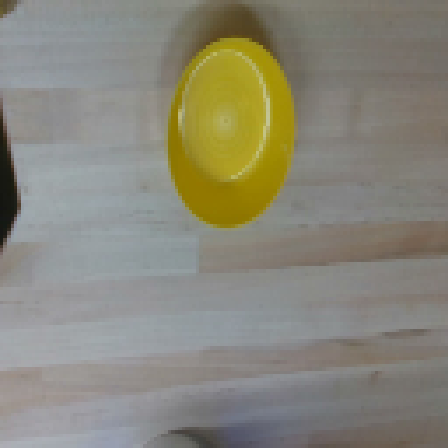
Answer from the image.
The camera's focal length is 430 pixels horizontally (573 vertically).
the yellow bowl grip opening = 0.111 metres
